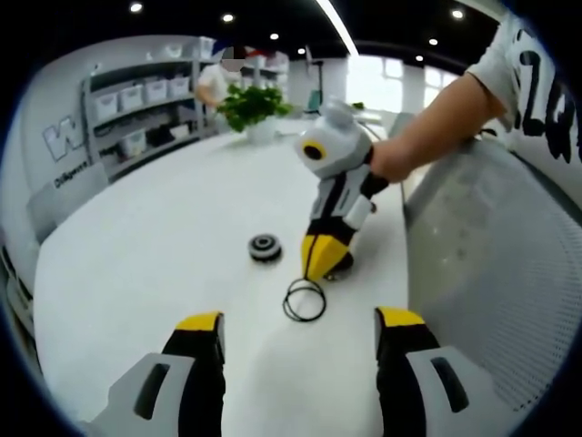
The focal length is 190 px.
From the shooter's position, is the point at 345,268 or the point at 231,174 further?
the point at 231,174

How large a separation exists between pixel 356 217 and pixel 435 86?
5.357 m

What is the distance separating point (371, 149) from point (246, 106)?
749mm

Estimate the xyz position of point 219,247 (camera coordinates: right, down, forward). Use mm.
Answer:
(-112, 35, 267)

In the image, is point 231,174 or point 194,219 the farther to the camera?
point 231,174

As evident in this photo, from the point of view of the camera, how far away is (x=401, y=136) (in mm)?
215

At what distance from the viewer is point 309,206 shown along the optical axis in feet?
1.157

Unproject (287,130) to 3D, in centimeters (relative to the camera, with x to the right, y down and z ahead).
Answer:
(-5.3, -60.9, 116.9)

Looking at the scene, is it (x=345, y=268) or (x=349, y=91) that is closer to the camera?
(x=345, y=268)

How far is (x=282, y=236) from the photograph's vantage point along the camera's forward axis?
28.5cm

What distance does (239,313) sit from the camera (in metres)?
0.180

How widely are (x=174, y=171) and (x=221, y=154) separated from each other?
217 millimetres

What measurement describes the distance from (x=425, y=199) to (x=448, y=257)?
0.146 m

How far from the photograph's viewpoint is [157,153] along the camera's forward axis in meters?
1.869

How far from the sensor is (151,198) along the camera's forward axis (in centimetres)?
43.1

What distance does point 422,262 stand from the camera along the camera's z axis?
243 millimetres

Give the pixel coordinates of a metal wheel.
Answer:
(342, 264)

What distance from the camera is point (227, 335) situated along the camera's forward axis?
158 millimetres
